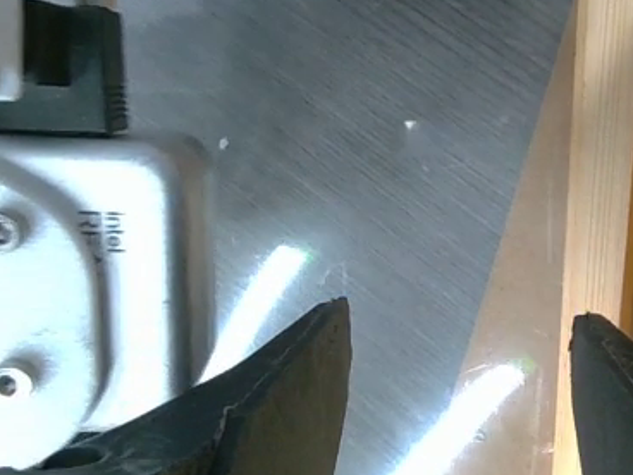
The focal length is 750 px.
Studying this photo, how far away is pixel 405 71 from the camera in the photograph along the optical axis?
0.234 metres

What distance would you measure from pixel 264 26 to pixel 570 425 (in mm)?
167

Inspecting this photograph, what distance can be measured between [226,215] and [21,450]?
0.145 meters

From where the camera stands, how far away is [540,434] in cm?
24.4

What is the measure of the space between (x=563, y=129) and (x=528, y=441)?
109mm

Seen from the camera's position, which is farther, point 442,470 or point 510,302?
point 442,470

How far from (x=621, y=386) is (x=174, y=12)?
228 millimetres

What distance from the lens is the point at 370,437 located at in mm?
292

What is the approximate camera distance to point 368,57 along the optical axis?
0.239 metres

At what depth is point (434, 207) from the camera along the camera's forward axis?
243mm

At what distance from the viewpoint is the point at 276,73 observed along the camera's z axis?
26.2cm

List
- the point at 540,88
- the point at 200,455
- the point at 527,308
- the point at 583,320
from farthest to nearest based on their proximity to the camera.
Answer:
the point at 527,308
the point at 540,88
the point at 583,320
the point at 200,455

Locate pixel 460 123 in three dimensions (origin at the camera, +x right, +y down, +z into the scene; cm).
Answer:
(4.5, -3.6, 22.9)

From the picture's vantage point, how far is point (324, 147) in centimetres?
26.0

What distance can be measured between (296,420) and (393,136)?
150 millimetres

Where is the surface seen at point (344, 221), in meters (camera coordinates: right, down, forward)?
(0.011, -0.006, 0.265)

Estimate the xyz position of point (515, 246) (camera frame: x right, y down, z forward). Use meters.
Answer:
(0.063, 0.003, 0.229)

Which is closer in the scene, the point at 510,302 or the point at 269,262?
the point at 510,302

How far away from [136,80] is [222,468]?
24.1 centimetres

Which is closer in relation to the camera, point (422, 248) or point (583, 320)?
point (583, 320)

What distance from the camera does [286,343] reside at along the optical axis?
0.406 ft

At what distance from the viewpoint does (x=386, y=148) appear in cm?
24.7

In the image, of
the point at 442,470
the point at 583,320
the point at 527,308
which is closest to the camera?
the point at 583,320
